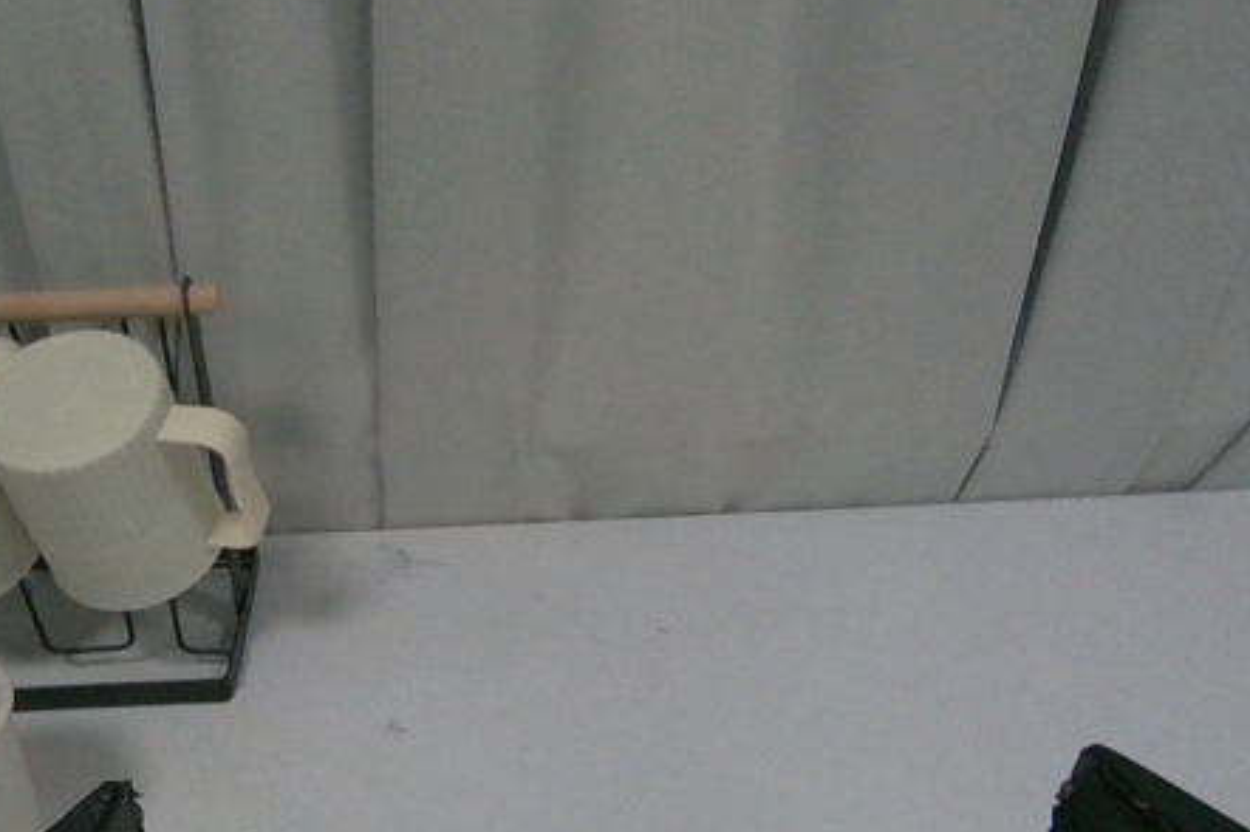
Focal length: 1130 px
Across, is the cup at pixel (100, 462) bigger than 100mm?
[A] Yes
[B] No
[B] No
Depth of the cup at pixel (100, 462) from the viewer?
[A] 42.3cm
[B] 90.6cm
[A] 42.3cm
